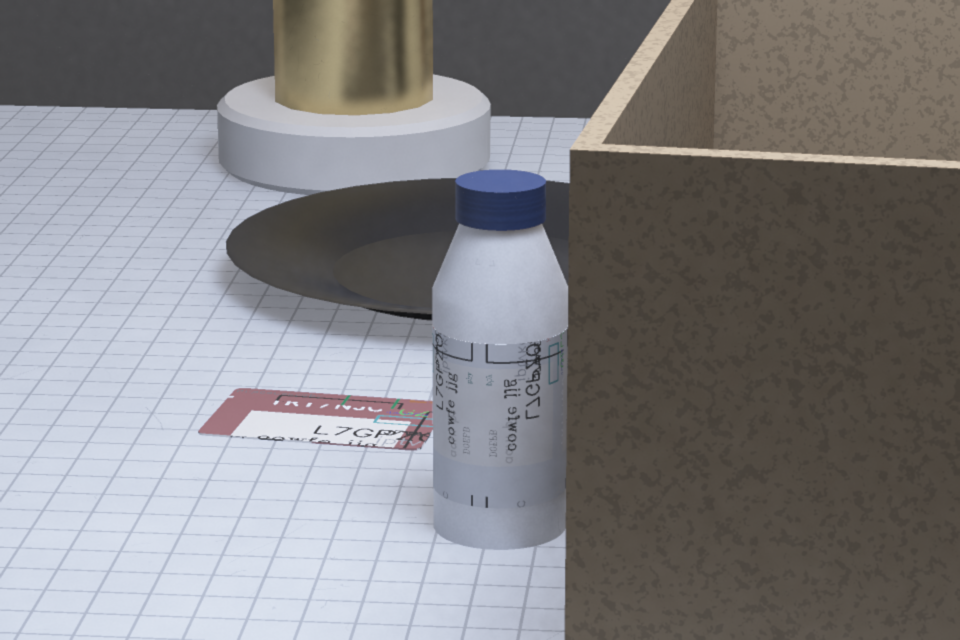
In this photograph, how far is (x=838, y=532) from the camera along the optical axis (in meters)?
0.798

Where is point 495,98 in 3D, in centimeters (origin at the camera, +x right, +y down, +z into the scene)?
(2.4, -35.0, 446.8)

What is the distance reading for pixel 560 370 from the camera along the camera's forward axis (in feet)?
3.097

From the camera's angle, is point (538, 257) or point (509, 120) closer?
point (538, 257)

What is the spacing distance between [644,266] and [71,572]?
0.252 m

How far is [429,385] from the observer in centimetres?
111.4

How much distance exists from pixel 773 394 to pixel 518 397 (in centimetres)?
16.1

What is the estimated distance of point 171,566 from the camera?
937mm

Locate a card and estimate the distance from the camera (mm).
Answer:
(322, 419), 1073 mm

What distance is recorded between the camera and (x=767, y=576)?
2.646 feet

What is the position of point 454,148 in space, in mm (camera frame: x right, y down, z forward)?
(-13, -85, 1398)

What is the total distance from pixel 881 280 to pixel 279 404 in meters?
0.369

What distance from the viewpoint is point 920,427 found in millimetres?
785

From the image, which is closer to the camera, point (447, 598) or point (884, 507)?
point (884, 507)

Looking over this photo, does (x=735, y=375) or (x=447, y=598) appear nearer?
(x=735, y=375)

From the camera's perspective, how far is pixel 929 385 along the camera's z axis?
0.780 m

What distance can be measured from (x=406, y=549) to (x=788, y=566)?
18.5 centimetres

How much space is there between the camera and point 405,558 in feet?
3.095
